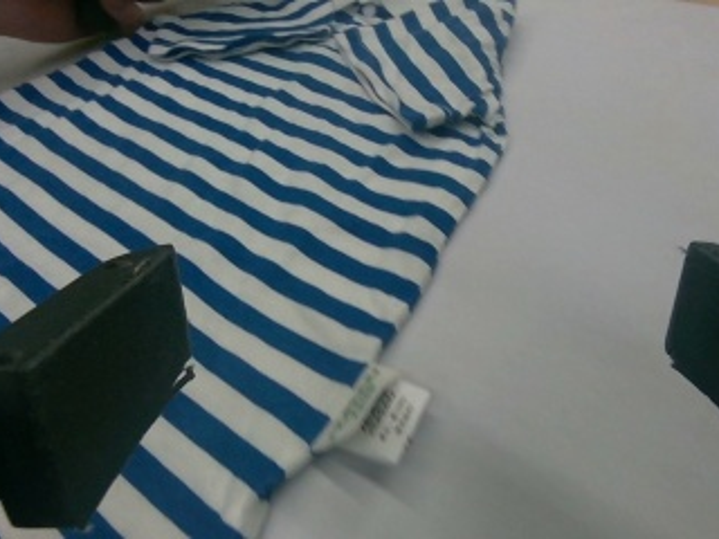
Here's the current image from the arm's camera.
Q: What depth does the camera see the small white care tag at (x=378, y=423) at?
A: ~14 centimetres.
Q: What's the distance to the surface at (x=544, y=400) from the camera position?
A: ~14 centimetres.
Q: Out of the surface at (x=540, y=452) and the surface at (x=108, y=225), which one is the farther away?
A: The surface at (x=108, y=225).
